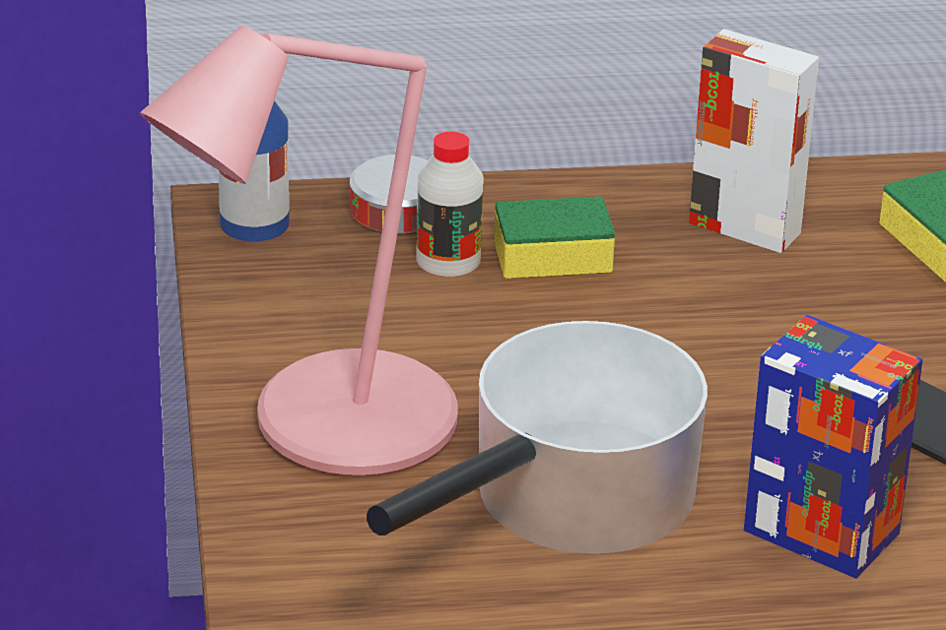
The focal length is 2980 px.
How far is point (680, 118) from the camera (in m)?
2.978
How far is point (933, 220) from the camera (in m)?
2.531
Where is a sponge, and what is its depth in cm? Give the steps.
Position in the image: (554, 237)
Edges: (494, 240), (614, 234)
Size in pixels = sqrt((614 - 494)^2 + (240 - 234)^2) = 120 px
Actual size: about 10.3 cm
Depth = focal length * actual size / size in pixels = 2980 * 10.3 / 120 = 255.8 cm
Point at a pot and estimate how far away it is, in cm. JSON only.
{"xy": [580, 409], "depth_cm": 233.2}
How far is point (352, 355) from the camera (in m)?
2.380
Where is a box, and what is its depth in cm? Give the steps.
Position in the image: (832, 445)
Edges: (814, 560), (845, 330)
Size in pixels = sqrt((845 - 814)^2 + (560 - 330)^2) = 232 px
Actual size: about 17.5 cm
Depth = focal length * actual size / size in pixels = 2980 * 17.5 / 232 = 224.8 cm
